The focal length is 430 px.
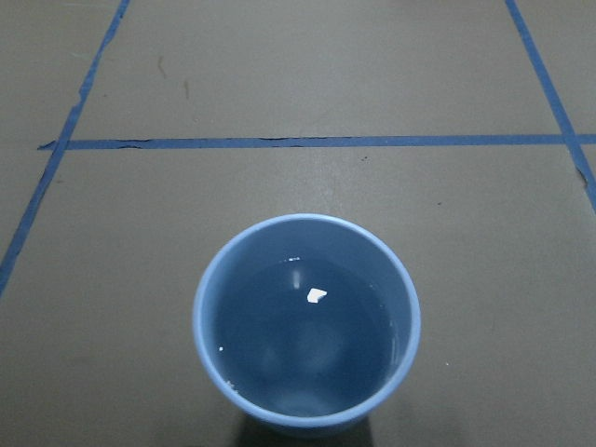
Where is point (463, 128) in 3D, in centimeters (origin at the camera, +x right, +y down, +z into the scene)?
(12.9, -7.4, 33.9)

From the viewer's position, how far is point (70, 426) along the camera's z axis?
0.23 metres

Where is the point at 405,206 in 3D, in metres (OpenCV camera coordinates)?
(0.074, -0.011, 0.301)

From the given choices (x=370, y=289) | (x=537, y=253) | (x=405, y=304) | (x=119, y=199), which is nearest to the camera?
(x=405, y=304)

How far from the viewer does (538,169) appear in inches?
12.39

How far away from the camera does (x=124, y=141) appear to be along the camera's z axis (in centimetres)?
34.5

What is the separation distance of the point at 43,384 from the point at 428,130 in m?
0.31

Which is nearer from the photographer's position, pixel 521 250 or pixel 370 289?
pixel 370 289

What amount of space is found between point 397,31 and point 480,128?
140mm

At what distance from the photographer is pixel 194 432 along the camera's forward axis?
0.23 m

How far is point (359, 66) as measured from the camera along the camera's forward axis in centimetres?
38.5

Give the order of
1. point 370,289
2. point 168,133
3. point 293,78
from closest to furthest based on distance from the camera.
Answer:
point 370,289, point 168,133, point 293,78

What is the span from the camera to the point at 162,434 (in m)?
0.23

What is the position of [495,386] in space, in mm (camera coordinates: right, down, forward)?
(107, 89, 234)

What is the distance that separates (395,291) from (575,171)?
0.750 ft

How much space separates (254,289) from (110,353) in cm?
11.4

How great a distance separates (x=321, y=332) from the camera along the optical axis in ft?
0.74

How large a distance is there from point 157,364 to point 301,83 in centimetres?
25.4

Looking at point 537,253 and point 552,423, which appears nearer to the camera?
point 552,423

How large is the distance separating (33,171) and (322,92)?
0.24 meters

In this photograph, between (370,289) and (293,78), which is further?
(293,78)

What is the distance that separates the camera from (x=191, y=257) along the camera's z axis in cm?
28.4

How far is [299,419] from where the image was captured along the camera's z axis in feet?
0.42
